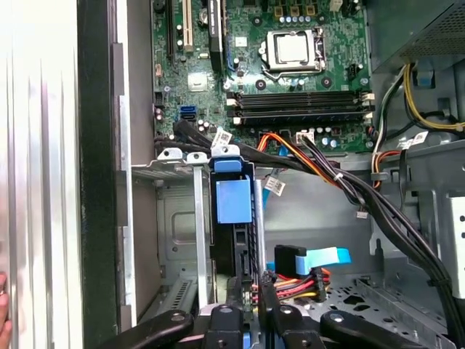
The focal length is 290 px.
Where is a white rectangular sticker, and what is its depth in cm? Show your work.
Pixel: (275, 185)
Endpoints: (266, 181), (282, 190)
Span in pixels = √((282 − 266)² + (190 − 181)²) = 18 px
Physical span ≈ 1.8 cm
Depth = focal length × physical span ÷ span in pixels = 290 × 1.8 ÷ 18 = 29.0 cm
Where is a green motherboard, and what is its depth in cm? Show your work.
Pixel: (186, 79)
Endpoints: (155, 76), (369, 76)
Span in pixels = 369 − 155 = 214 px
Physical span ≈ 24.3 cm
Depth = focal length × physical span ÷ span in pixels = 290 × 24.3 ÷ 214 = 32.9 cm
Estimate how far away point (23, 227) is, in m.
0.33
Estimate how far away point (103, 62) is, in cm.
16.2
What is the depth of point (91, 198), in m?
0.16
